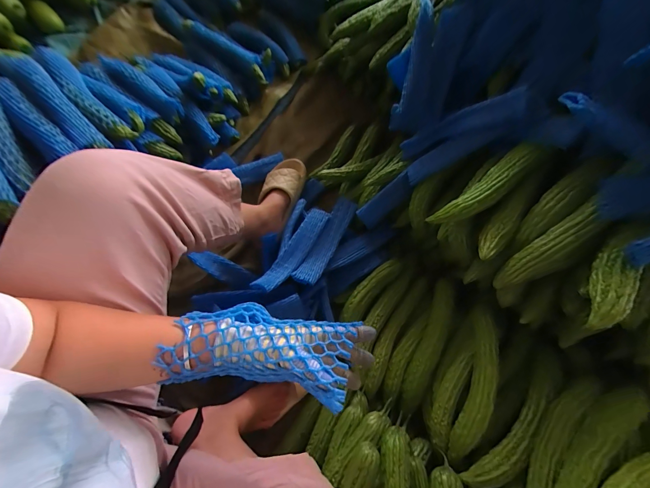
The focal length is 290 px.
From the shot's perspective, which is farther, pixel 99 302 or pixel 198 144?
pixel 198 144

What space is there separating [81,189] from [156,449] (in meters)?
0.311

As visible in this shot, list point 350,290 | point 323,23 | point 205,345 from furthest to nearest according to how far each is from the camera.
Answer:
point 323,23 > point 350,290 > point 205,345

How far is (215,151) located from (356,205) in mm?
460

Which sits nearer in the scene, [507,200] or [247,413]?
[507,200]

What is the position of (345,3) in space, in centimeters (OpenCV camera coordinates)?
(6.3, -73.7, 88.1)

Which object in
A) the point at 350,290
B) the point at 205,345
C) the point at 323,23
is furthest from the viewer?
the point at 323,23

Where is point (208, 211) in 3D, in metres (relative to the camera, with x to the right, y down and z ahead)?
(-0.178, -0.049, 0.439)

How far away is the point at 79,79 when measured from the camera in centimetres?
58.0

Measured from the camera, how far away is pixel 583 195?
41.0cm

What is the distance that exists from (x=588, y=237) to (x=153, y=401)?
2.148 ft

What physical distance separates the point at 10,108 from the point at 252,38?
25.09 inches

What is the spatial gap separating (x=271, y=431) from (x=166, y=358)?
0.384m

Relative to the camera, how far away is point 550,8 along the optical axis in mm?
425

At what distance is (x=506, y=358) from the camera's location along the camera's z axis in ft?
1.816

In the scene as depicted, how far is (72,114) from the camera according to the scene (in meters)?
0.536

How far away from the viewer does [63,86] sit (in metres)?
0.551

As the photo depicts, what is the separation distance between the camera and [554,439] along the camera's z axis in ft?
1.349

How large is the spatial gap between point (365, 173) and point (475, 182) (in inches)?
10.93

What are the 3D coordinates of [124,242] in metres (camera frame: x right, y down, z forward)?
(-0.227, -0.002, 0.325)

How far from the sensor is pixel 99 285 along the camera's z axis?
321 mm

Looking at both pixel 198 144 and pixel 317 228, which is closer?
pixel 317 228

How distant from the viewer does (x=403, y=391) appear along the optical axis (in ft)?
1.890
